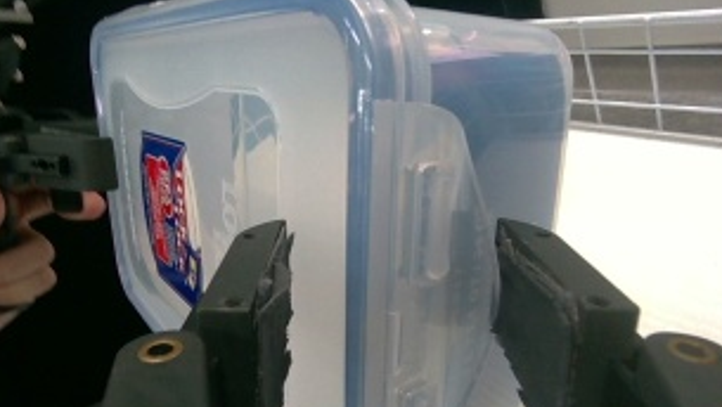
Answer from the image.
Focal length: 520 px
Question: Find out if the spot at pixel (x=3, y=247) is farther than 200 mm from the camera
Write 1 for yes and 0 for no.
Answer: 1

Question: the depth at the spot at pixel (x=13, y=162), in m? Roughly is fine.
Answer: Depth: 0.21 m.

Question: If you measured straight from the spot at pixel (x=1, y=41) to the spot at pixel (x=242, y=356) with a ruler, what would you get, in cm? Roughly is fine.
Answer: Roughly 30 cm.

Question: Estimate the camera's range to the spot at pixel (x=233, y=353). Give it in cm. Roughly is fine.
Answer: Estimated at 7 cm.

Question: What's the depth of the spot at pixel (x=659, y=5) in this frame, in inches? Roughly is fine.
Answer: Its depth is about 59 in.

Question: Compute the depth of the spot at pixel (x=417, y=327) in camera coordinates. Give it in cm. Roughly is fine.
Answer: The depth is 9 cm.

